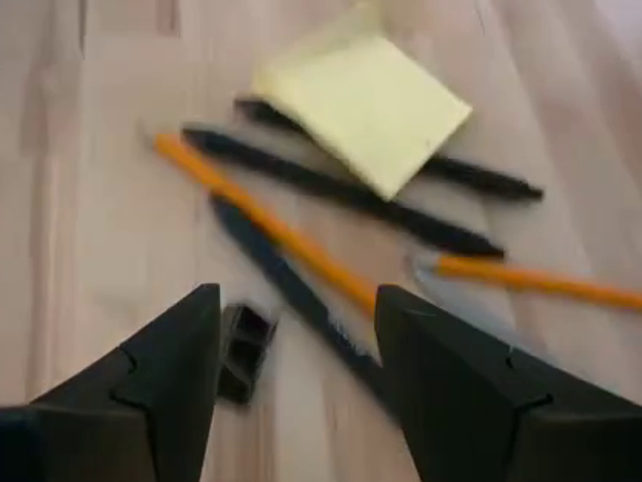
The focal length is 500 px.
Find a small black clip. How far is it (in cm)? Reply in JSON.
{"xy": [245, 351], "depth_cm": 19.0}
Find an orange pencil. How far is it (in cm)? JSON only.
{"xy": [267, 222], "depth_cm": 21.1}
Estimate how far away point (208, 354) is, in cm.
8.8
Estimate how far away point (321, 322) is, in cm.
19.9
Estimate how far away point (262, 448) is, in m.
0.177
